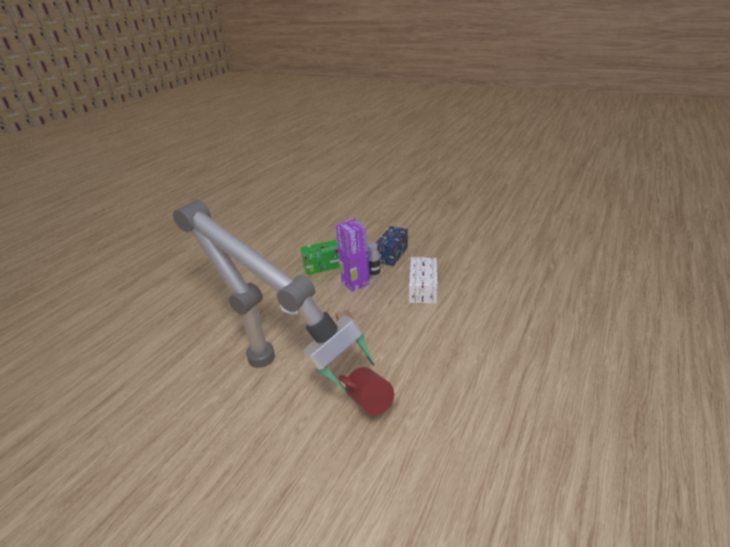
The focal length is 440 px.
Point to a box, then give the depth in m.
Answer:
(423, 280), 1.278 m

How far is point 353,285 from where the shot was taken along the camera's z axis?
134.8 cm

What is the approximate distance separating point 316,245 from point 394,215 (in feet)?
1.448

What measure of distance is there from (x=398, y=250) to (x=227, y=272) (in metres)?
0.644

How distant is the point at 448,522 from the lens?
78.3cm

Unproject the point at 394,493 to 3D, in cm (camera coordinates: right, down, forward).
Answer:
(5.6, 41.8, 83.1)

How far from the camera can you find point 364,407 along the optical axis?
917 millimetres

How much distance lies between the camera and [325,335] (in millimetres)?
886

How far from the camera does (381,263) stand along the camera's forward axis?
1.478 metres

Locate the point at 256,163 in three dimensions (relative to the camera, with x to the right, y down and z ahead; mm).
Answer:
(-576, -586, 2337)

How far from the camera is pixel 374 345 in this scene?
1160mm

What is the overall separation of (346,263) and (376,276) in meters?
0.133

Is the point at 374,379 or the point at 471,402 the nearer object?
the point at 374,379

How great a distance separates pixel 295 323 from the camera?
1.252 metres

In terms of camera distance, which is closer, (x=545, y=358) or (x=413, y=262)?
(x=545, y=358)

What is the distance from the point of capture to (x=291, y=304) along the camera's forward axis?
85.9 cm

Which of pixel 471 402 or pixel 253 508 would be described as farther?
pixel 471 402

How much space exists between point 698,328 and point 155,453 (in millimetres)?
1357
